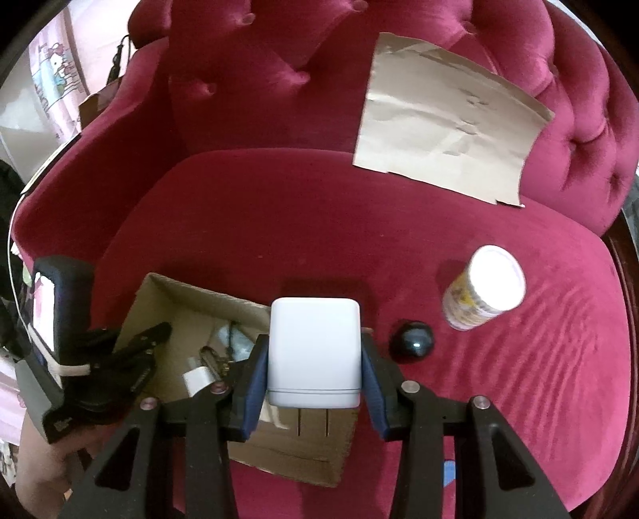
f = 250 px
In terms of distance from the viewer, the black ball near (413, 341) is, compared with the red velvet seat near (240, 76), closer.
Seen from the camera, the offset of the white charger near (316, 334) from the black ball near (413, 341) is 83 millimeters left, 30 millimeters up and 88 millimeters back.
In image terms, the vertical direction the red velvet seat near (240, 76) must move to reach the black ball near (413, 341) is down.
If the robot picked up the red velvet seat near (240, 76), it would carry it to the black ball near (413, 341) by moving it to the right in the frame.
